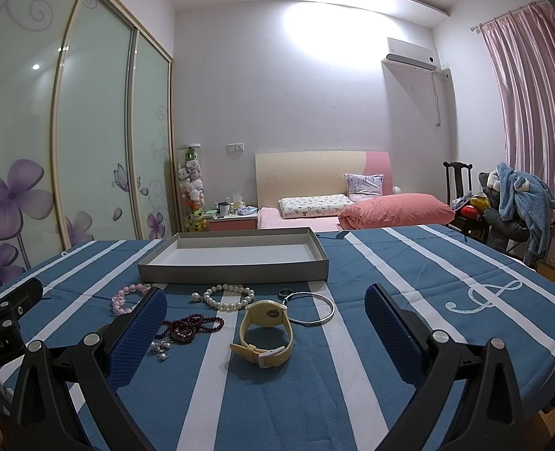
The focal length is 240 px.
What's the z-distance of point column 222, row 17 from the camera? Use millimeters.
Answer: 1918 millimeters
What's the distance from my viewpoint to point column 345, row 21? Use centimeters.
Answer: 198.7 centimeters
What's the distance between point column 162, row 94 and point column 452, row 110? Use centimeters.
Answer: 346.8 centimeters
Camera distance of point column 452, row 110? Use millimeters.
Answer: 2225 millimeters
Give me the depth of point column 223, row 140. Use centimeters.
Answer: 228.1 centimeters
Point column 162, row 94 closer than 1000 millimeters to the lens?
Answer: no
